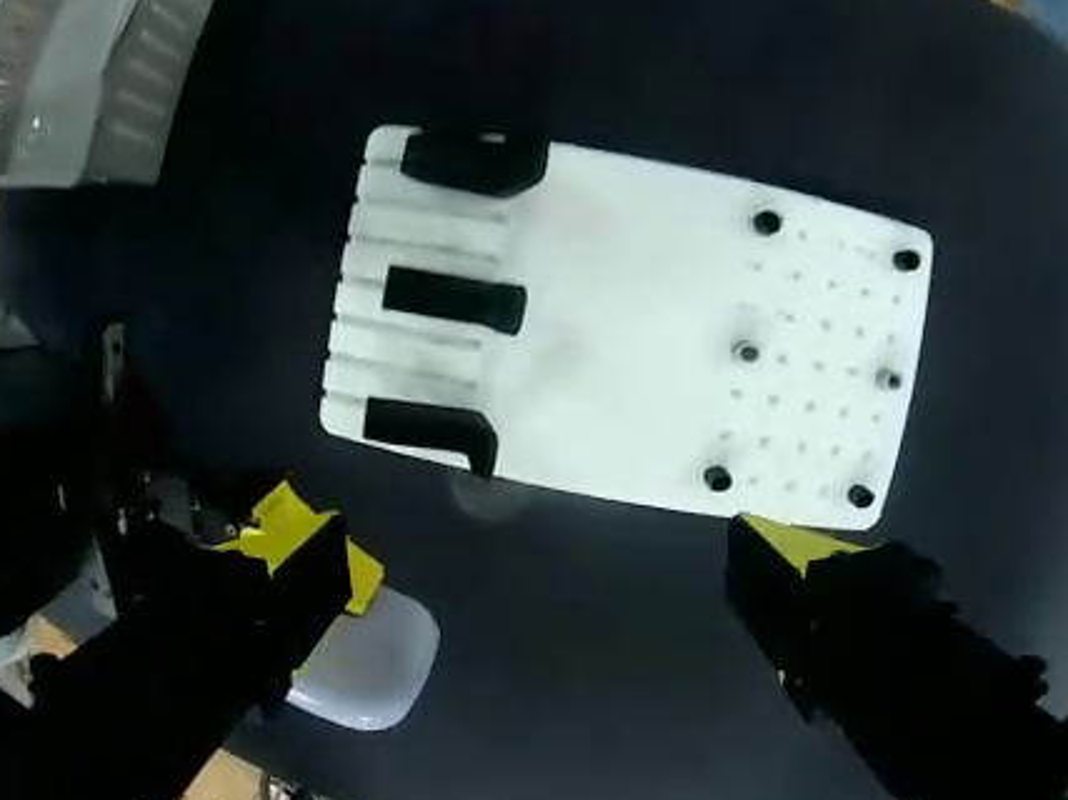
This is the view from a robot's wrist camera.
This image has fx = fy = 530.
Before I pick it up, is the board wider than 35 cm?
no
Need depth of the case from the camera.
9.9 cm
